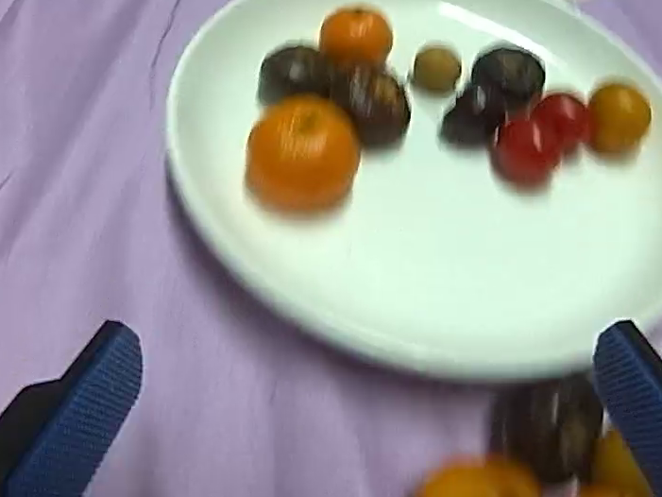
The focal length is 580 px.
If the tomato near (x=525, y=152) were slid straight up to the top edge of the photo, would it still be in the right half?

yes

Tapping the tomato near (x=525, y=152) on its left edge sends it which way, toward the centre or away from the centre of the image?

away from the centre

